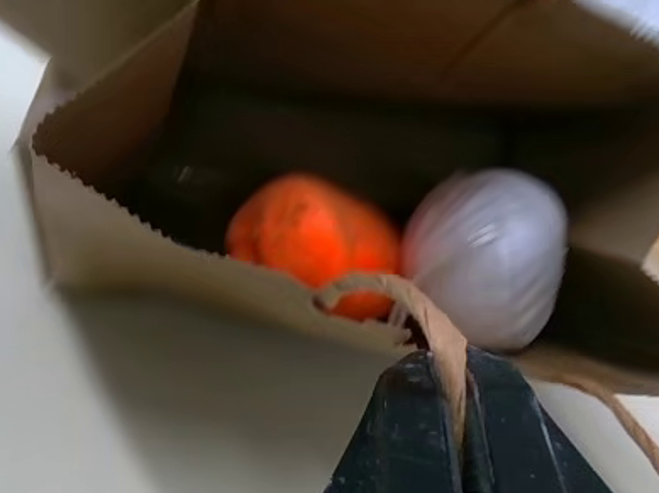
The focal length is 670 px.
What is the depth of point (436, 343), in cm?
8.8
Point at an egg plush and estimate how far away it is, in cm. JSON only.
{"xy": [485, 238], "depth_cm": 20.3}
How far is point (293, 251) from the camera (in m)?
0.21
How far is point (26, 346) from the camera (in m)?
0.23
